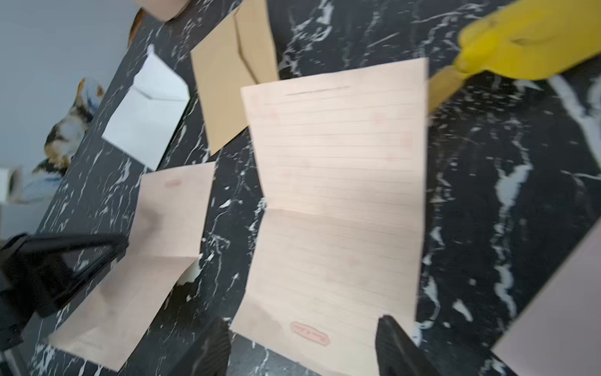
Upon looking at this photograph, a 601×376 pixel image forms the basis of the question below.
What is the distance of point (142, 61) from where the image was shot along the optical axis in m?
0.52

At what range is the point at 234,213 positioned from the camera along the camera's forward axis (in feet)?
0.89

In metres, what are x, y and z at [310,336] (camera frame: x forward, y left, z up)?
(0.196, -0.007, -0.104)

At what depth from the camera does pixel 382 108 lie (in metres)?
0.16

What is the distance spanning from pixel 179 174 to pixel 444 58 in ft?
1.04

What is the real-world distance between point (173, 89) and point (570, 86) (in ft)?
1.47

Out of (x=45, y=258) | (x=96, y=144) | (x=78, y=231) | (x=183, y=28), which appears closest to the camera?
(x=45, y=258)

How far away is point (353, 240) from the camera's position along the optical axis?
201 mm

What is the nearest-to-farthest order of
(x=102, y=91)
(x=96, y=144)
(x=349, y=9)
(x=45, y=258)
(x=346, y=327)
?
(x=346, y=327) → (x=45, y=258) → (x=349, y=9) → (x=96, y=144) → (x=102, y=91)

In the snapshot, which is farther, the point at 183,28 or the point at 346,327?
the point at 183,28

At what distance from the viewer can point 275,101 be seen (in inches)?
7.98

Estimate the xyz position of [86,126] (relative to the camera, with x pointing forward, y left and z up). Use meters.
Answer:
(0.606, 0.502, 0.134)

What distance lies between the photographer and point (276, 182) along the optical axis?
234 millimetres

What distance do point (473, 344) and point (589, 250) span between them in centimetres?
7.8

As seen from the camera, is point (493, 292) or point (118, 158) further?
point (118, 158)

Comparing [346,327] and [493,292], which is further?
[346,327]

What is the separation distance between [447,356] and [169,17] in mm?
627

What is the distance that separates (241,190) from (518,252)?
232 mm

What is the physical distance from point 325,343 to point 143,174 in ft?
1.12

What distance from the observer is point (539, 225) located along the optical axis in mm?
150

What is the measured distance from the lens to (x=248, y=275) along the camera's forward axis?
240 millimetres

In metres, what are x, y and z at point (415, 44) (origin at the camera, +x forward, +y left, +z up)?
(0.225, -0.103, 0.119)

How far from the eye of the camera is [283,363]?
0.659 feet
